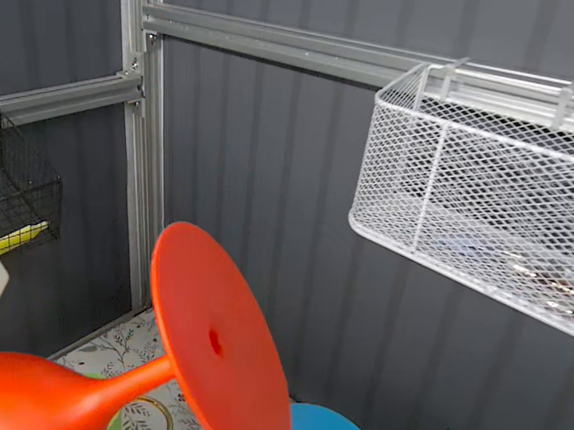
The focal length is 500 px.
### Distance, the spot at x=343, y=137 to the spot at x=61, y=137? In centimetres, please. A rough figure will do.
Approximately 39cm.

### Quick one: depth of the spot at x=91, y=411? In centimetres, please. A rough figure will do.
Approximately 15cm.

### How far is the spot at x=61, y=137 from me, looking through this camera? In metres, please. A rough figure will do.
Approximately 0.67m.

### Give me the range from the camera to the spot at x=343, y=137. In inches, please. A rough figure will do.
Approximately 23in.

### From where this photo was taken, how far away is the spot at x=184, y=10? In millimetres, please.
Approximately 659mm.

